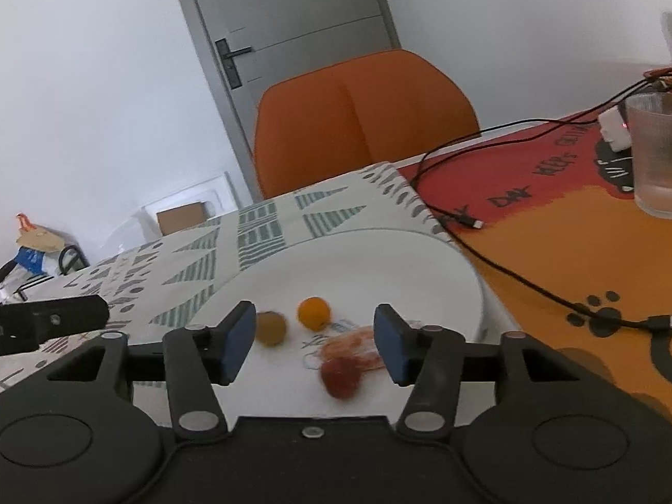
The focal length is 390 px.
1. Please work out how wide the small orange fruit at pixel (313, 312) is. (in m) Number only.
0.03
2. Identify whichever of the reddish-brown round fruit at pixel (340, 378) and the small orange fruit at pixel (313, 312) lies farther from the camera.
small orange fruit
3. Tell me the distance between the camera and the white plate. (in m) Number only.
0.30
